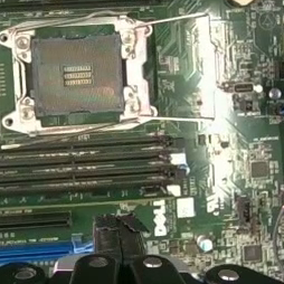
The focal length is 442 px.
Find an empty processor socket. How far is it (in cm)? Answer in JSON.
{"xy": [76, 75], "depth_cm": 29.2}
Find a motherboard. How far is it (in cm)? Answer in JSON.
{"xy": [76, 100], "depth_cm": 29.2}
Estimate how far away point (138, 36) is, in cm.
29.0
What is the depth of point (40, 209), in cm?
29.2
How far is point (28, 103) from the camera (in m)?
0.290
